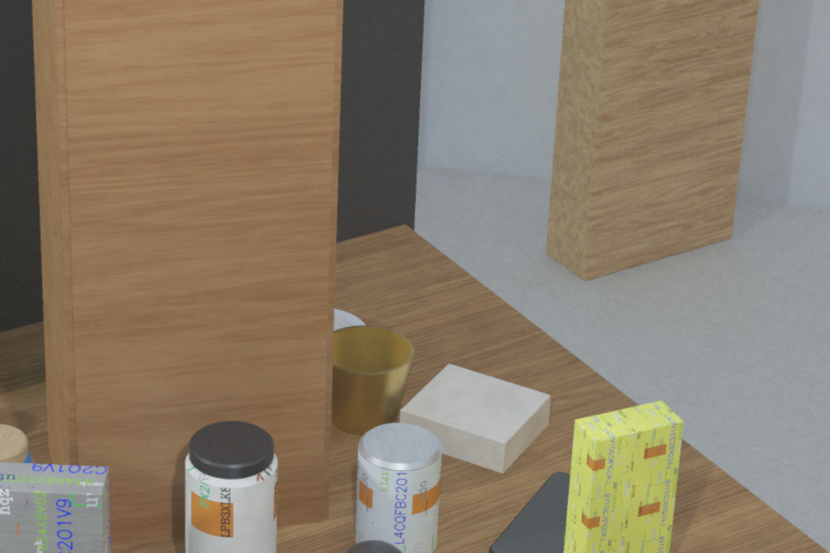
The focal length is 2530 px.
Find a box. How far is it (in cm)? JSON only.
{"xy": [479, 416], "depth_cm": 240.9}
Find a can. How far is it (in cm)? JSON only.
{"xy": [399, 487], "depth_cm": 220.6}
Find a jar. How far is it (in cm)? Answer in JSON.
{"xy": [231, 490], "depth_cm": 212.8}
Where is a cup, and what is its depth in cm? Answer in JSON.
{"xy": [368, 377], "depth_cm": 238.8}
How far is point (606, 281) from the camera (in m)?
4.621
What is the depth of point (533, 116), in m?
4.911
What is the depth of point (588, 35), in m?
4.412
